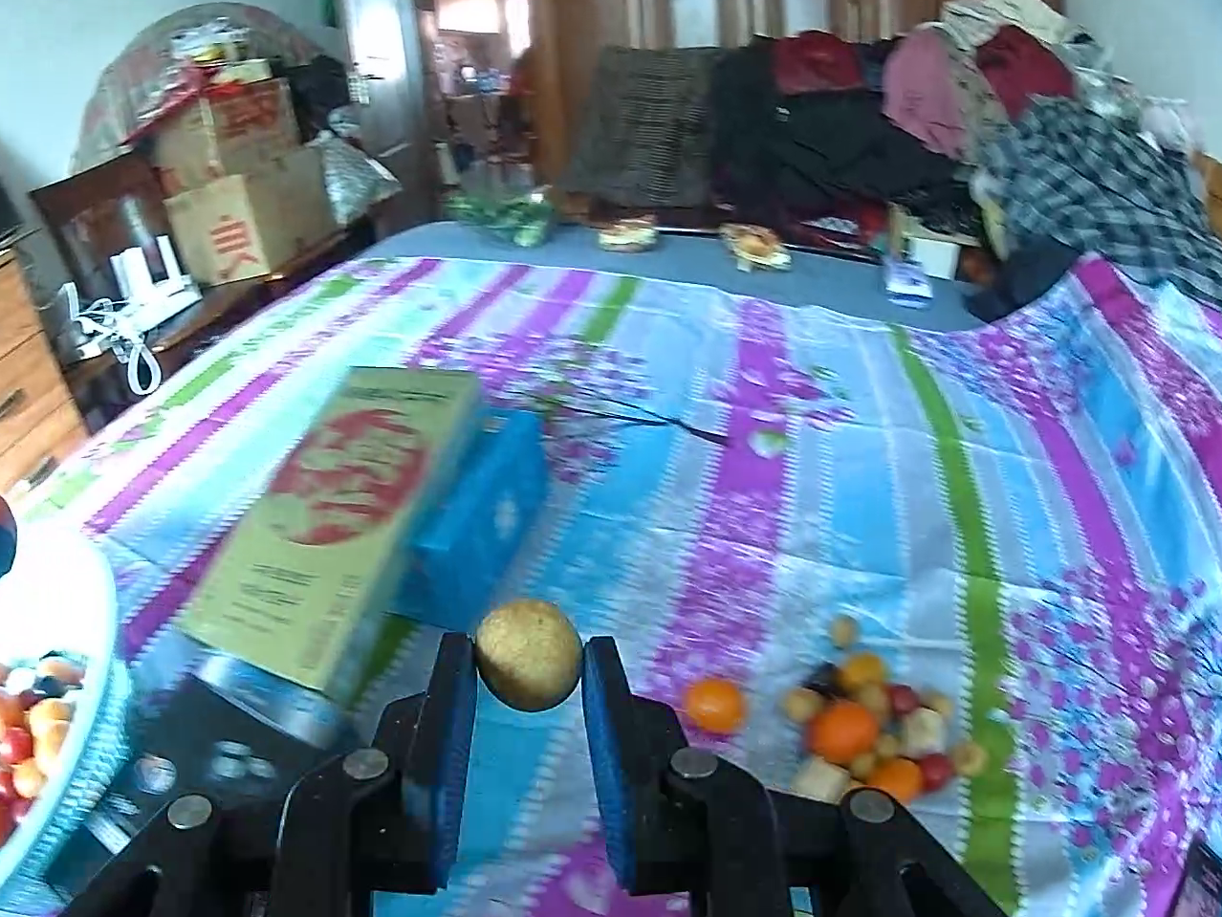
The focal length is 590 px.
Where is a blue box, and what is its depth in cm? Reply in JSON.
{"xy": [477, 518], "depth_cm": 39.5}
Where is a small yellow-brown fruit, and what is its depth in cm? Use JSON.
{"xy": [527, 654], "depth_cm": 11.2}
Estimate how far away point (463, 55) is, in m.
1.993
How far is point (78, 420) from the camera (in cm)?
107.1
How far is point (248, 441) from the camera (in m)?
0.624
